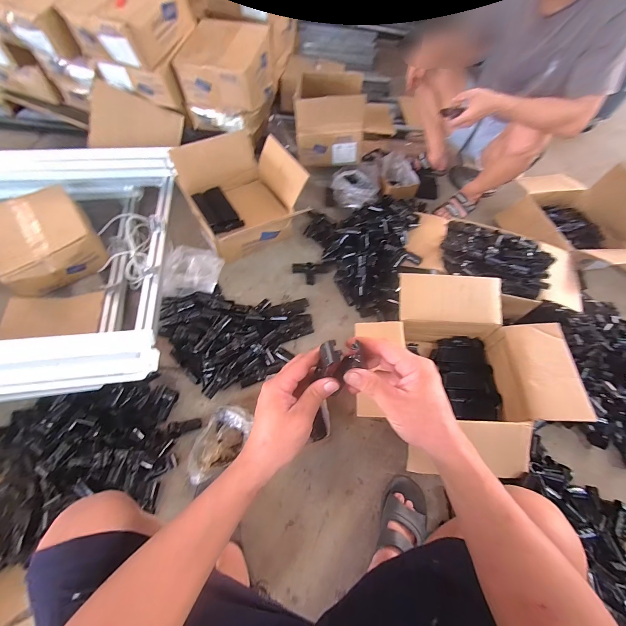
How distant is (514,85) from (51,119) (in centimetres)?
207.8

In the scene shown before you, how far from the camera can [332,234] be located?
1.072 metres

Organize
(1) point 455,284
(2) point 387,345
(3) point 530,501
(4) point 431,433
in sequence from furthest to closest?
1. (1) point 455,284
2. (3) point 530,501
3. (2) point 387,345
4. (4) point 431,433

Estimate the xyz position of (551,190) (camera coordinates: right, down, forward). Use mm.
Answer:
(1009, -519, 1234)

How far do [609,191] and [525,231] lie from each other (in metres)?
0.431

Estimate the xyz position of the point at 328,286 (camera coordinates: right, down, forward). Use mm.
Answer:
(57, -94, 1047)

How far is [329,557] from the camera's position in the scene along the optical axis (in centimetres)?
68.1

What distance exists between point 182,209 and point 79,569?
1.089 metres

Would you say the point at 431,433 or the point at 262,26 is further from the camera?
the point at 262,26

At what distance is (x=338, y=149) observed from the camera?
4.231 feet

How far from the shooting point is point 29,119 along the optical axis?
143.8 cm

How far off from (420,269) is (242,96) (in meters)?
0.934

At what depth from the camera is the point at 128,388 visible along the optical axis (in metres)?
0.803

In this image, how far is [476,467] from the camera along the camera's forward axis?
290 millimetres

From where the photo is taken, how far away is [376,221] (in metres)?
1.049

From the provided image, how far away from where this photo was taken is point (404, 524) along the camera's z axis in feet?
2.250

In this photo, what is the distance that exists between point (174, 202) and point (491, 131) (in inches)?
52.15

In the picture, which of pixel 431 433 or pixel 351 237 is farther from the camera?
pixel 351 237

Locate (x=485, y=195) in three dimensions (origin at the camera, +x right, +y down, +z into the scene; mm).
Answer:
(777, -530, 1318)

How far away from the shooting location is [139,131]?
1271 millimetres

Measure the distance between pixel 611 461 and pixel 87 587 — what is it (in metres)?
1.164

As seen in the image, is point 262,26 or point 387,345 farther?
point 262,26

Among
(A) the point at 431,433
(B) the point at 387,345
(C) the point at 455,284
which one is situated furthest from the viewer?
(C) the point at 455,284
